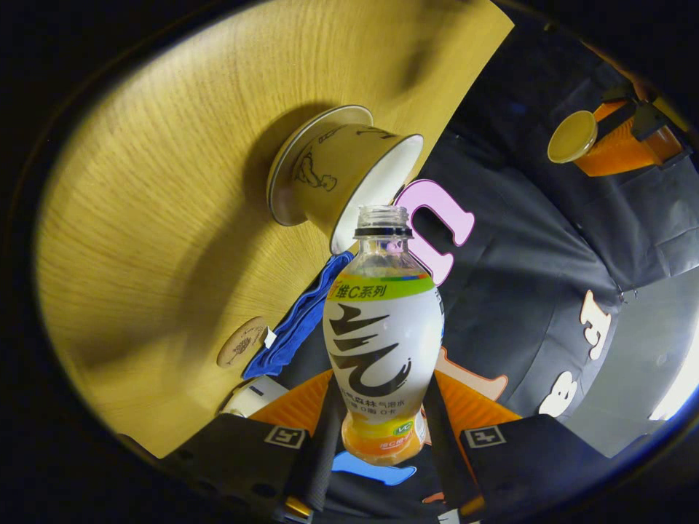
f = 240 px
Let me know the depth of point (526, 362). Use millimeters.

about 559 millimeters

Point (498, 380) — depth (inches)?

about 21.3 inches

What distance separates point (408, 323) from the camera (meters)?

about 0.094 meters

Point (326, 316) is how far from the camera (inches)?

about 4.2 inches

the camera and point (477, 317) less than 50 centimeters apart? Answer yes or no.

no

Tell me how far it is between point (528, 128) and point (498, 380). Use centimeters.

about 102.3 centimeters

